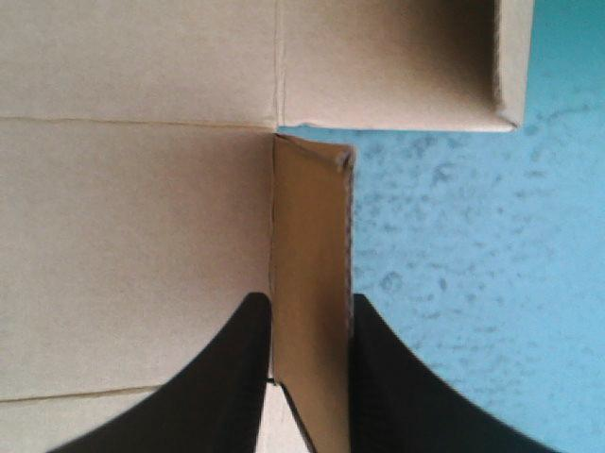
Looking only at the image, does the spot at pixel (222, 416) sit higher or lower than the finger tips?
Lower
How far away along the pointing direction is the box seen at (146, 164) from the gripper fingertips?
About 4.9 cm
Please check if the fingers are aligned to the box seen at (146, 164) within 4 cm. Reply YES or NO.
NO
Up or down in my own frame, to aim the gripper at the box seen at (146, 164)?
Up
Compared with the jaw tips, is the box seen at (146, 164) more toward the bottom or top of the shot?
Top
